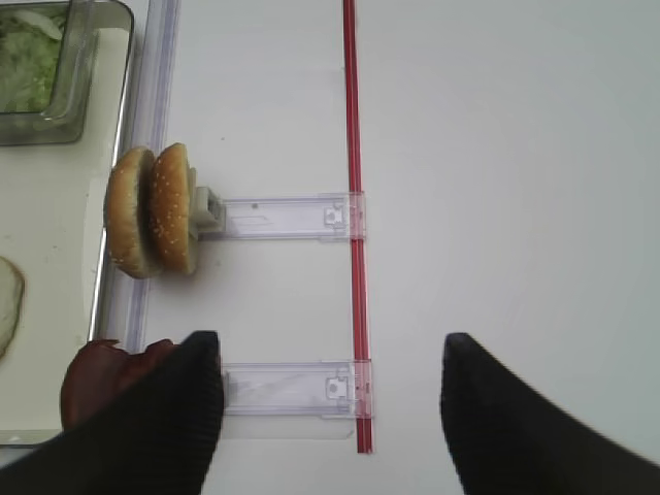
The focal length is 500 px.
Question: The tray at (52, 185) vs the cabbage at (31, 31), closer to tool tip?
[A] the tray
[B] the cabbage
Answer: [A]

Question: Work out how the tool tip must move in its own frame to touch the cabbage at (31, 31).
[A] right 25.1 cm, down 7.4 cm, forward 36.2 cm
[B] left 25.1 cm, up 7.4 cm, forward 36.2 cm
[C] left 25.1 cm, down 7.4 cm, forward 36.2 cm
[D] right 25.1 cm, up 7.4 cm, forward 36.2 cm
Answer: [B]

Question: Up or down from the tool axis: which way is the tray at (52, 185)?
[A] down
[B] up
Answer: [A]

